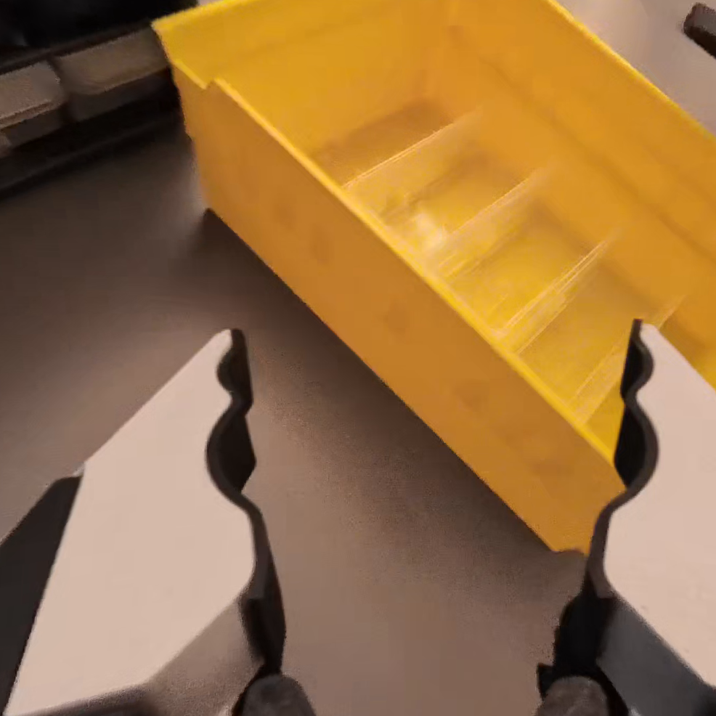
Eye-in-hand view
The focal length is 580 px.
Operator: Tell me the distance from the viewpoint to the surface at column 523, row 460. Report lengths in cm.
Robot: 24.1 cm
Operator: Which is at less depth: the surface at column 274, row 237 or the surface at column 483, row 414?
Robot: The surface at column 483, row 414
Operator: what depth is the surface at column 478, row 275 at
Report lengths in cm.
Robot: 35.2 cm
Operator: Length of the straight line joining the surface at column 523, row 460 and the surface at column 274, row 237 in cm?
Robot: 16.0 cm
Operator: Tell me how far into the scene the surface at column 570, row 548 sits, measured from the camera. Report lengths in cm.
Robot: 26.2 cm
